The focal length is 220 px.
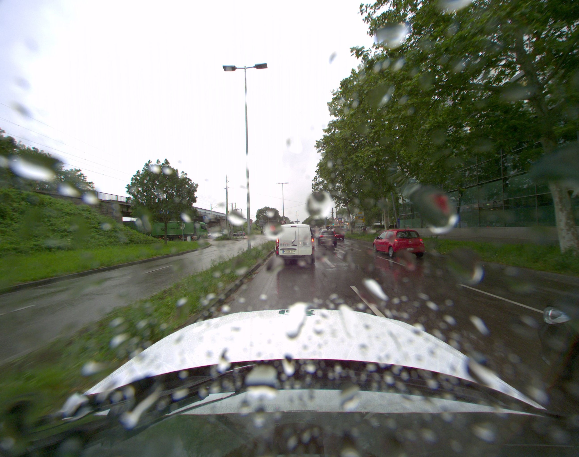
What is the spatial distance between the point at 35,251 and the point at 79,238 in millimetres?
5308

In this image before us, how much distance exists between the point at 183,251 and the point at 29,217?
11.8 metres

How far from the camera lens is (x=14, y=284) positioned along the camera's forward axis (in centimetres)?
745

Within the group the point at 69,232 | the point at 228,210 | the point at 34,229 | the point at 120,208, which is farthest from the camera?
the point at 228,210

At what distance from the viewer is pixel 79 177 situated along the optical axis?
61.2m

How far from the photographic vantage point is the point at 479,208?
108 ft

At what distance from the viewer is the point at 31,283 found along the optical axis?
7.78m

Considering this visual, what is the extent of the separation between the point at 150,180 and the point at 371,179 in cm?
2431

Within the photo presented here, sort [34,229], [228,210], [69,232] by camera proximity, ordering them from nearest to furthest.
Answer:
1. [34,229]
2. [69,232]
3. [228,210]

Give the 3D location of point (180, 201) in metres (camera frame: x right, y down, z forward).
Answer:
(-12.32, -2.74, 23.59)

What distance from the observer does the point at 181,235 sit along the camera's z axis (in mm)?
42209

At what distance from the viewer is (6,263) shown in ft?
35.1

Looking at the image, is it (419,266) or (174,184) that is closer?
(419,266)

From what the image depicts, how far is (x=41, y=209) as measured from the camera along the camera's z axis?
19294mm

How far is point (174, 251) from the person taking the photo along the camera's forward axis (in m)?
17.7

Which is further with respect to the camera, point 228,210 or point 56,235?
point 228,210

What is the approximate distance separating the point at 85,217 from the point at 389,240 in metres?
28.2

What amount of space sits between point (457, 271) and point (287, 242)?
6.15 metres

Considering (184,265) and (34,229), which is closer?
(184,265)

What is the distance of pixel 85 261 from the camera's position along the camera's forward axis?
38.7 feet

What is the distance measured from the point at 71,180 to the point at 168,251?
208 ft

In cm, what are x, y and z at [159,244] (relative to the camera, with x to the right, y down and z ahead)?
(-1435, 181, 2311)

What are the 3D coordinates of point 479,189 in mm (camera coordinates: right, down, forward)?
(25009, -5045, 29097)
